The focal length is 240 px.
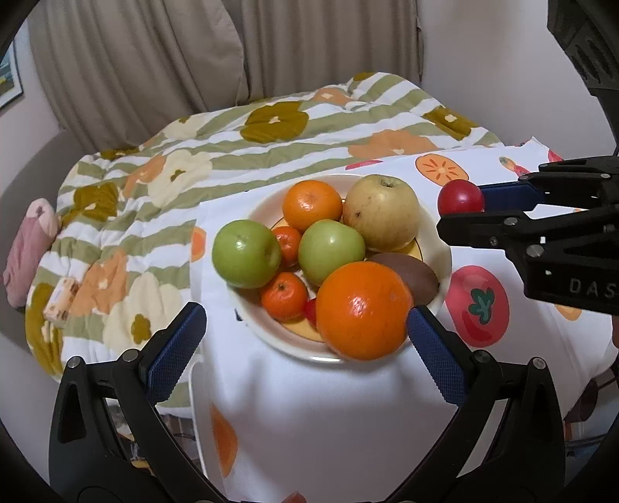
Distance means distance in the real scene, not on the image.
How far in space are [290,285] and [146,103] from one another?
4.304ft

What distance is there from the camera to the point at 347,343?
0.379 ft

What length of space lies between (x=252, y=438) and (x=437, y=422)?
14.3cm

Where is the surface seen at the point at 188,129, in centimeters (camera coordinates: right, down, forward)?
(-55.3, -50.9, 93.5)

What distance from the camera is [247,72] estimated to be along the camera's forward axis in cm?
91.8

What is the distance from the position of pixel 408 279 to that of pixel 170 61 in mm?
1310

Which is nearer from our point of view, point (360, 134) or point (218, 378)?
point (218, 378)

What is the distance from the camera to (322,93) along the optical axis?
967 millimetres

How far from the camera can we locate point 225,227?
6.76 inches

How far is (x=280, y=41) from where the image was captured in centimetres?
87.6

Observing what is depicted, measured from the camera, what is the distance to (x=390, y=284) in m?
0.125

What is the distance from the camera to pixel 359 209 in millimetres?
191

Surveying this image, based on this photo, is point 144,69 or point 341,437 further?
point 144,69

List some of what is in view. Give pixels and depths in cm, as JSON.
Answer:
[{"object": "large orange", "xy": [364, 310], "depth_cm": 11.6}, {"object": "cream plate", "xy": [445, 255], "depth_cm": 17.7}, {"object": "kiwi", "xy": [410, 271], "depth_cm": 16.3}, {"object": "tomato", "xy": [460, 195], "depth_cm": 11.5}, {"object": "yellow apple", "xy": [381, 217], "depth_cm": 18.2}]

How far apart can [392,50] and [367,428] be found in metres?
1.580

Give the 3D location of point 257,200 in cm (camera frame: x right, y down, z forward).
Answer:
(-6.6, -5.0, 30.9)

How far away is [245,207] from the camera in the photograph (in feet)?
0.984

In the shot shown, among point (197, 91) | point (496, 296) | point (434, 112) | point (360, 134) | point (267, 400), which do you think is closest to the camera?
point (267, 400)
